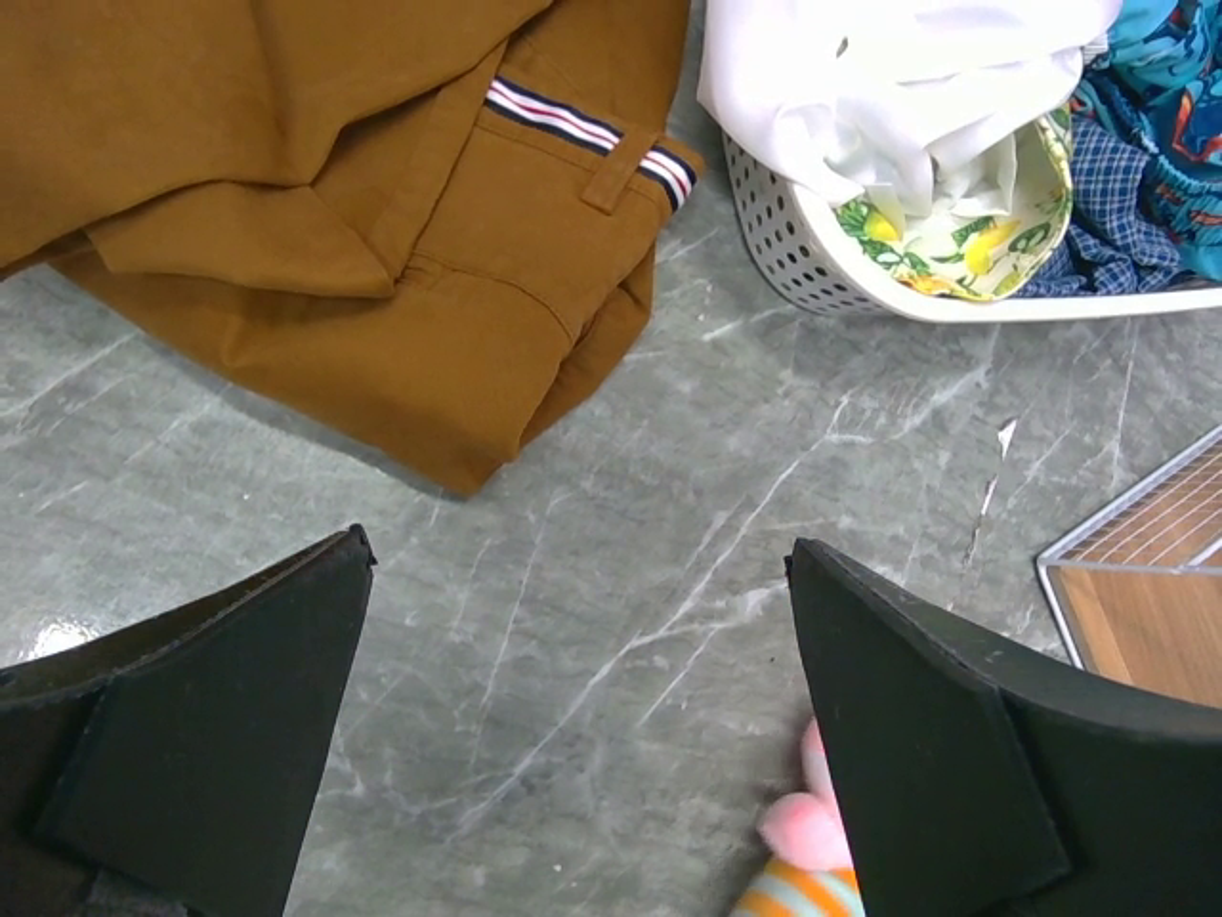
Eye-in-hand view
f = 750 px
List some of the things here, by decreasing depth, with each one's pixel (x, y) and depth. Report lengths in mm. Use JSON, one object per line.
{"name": "white wire rack", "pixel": [1169, 522], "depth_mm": 443}
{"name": "blue checkered cloth", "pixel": [1108, 247], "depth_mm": 348}
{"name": "white laundry basket", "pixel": [795, 237], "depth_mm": 323}
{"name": "yellow floral cloth", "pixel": [986, 258], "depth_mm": 321}
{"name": "striped plush toy", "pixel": [810, 874], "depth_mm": 320}
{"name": "white cloth", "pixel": [917, 107], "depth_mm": 277}
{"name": "brown trousers", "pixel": [426, 232], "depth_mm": 273}

